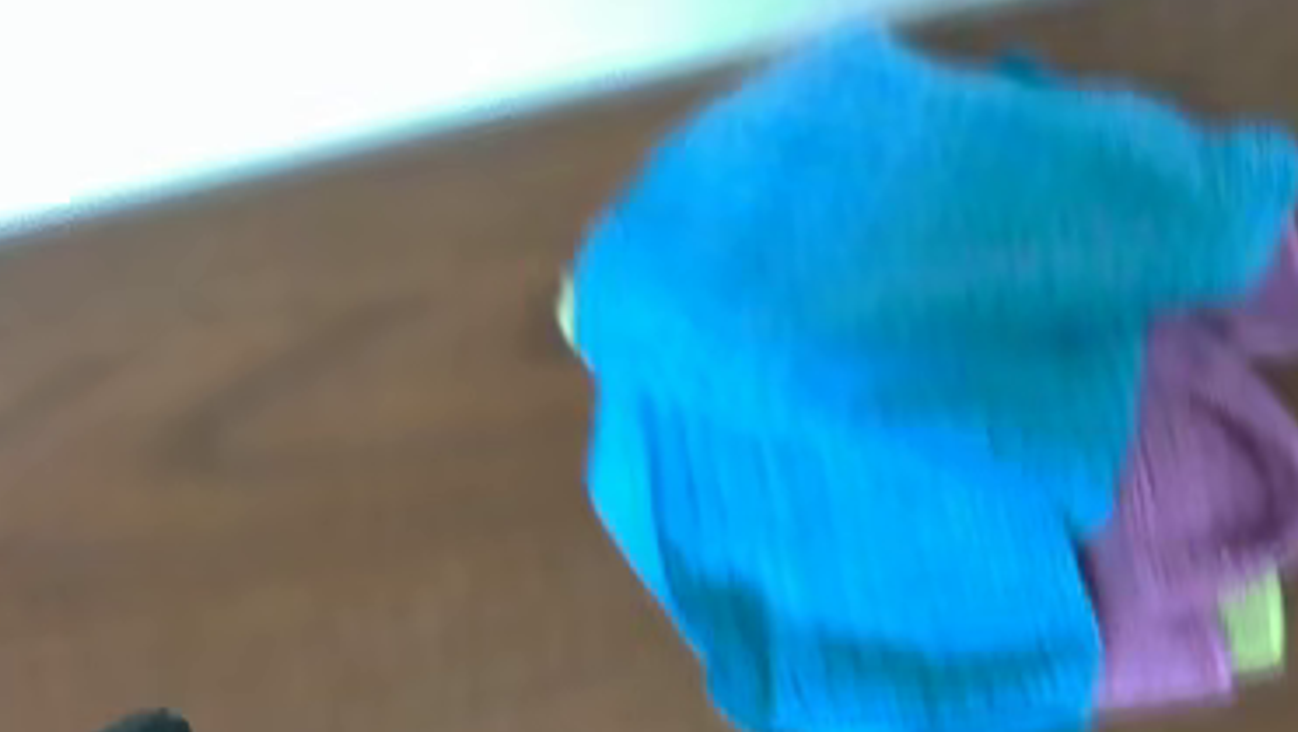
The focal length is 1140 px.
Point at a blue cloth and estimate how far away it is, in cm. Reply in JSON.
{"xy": [893, 250], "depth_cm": 28.2}
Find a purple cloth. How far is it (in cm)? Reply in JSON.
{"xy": [1212, 527], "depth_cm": 28.0}
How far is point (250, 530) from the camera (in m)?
0.380
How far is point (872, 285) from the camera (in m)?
0.279
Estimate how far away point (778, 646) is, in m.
0.301
